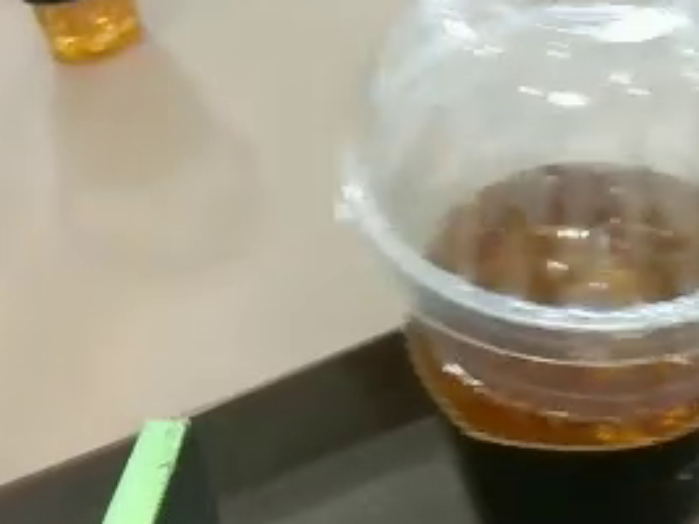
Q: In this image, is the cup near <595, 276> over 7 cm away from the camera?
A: Yes
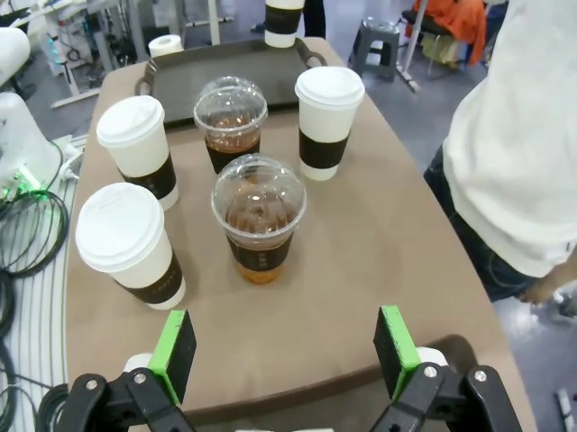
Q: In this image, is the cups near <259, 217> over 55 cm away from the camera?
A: No
